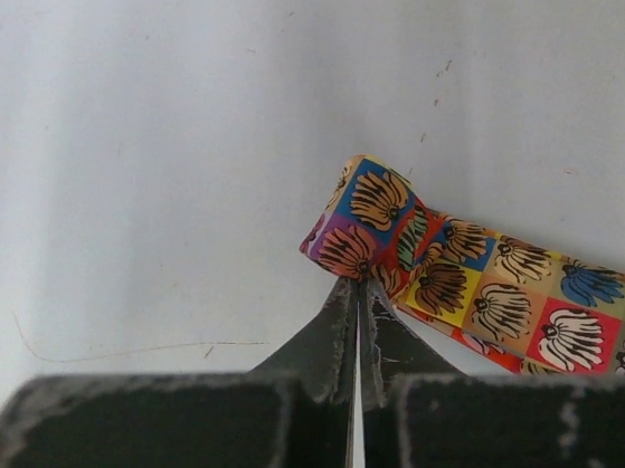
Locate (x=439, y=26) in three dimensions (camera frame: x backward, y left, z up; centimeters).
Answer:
(-19.6, -5.4, 8.8)

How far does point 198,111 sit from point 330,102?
3.01 inches

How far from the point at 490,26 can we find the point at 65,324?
0.251 meters

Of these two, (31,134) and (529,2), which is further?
(31,134)

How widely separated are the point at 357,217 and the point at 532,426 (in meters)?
0.114

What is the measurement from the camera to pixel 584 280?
142 mm

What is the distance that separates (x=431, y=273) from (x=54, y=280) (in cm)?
21.2

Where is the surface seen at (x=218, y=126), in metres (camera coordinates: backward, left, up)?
(-0.244, 0.046, 0.053)

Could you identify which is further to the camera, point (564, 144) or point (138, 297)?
point (138, 297)

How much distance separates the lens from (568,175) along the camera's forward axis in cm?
15.9

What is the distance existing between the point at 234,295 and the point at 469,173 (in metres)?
0.113

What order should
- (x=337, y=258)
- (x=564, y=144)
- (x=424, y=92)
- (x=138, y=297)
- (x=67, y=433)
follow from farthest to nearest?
(x=138, y=297), (x=424, y=92), (x=564, y=144), (x=337, y=258), (x=67, y=433)

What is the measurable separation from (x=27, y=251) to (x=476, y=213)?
25.5cm

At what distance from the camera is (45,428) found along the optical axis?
34 millimetres

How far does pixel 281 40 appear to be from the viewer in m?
0.237

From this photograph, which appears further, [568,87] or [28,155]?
[28,155]

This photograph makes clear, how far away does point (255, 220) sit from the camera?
220mm

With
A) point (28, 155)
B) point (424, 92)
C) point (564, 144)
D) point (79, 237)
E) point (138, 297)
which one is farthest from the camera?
point (28, 155)

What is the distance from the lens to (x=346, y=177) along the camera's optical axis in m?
0.153

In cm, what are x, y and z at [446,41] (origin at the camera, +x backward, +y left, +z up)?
(-19.3, -5.6, 8.0)

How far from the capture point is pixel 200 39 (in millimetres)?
265

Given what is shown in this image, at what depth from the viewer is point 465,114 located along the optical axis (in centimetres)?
18.3

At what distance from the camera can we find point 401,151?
193 mm
